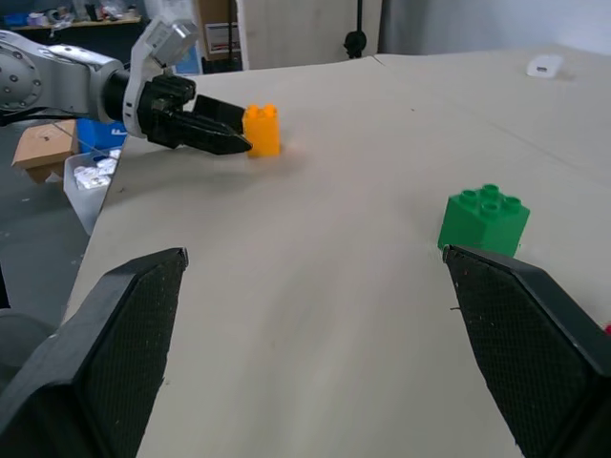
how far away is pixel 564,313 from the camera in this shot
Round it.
7 centimeters

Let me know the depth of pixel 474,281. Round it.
9 centimeters

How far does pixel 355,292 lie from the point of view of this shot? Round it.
21 centimeters

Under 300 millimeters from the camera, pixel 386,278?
Yes

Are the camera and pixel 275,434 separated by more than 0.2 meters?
No

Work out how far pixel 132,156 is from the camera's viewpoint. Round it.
37 centimeters

